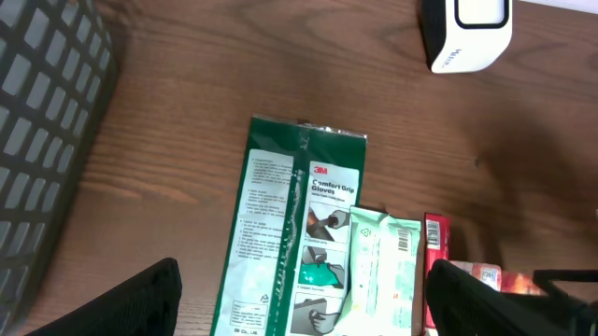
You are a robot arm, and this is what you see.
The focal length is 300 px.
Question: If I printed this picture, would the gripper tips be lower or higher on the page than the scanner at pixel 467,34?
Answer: Lower

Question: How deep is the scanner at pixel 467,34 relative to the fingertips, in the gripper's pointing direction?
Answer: 318 mm

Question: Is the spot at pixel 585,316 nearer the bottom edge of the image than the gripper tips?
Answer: Yes

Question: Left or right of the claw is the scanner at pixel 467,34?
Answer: Right

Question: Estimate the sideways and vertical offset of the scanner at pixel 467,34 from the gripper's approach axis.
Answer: Right: 196 mm, up: 59 mm

